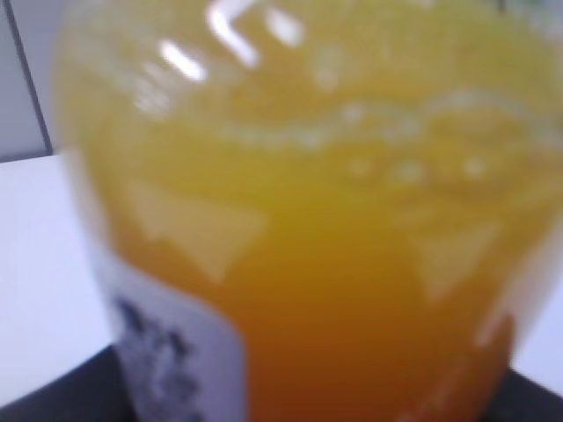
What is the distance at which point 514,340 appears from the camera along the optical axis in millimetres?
172

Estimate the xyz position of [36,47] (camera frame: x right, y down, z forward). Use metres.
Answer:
(-0.133, -0.081, 0.234)

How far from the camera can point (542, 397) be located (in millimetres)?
68

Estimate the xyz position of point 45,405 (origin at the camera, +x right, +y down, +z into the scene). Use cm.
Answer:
(-3.5, 3.0, 6.3)

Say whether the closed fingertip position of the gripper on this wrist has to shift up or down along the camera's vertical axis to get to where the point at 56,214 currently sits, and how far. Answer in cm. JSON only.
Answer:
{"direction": "up", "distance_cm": 2.5}

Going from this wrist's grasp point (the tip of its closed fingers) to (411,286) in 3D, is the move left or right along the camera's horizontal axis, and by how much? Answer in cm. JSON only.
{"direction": "right", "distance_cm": 5.1}

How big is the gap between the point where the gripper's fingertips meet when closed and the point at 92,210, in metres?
0.140

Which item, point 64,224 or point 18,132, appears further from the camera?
point 18,132

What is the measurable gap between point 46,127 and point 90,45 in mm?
55

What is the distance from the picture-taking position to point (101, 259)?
19.3cm

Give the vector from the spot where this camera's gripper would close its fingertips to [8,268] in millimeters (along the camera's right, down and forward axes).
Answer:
(-119, -3, 65)

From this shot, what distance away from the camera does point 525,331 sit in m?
0.174

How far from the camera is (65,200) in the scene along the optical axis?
0.224 metres

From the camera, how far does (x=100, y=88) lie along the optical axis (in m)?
0.259

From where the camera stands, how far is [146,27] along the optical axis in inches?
10.59

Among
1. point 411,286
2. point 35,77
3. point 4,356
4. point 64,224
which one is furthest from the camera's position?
point 35,77

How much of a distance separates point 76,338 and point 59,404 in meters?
0.106

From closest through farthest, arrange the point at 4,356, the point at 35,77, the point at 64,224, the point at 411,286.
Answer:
the point at 4,356 → the point at 411,286 → the point at 64,224 → the point at 35,77

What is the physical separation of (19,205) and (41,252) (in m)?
0.043

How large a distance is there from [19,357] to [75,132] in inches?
5.70

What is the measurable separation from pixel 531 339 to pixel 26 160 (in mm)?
271

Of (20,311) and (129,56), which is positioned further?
(129,56)

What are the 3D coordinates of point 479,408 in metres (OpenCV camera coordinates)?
(0.029, 0.031, 0.064)

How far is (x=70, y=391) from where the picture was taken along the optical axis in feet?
0.223

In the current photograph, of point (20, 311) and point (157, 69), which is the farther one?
point (157, 69)

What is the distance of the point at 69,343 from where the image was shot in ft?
0.513
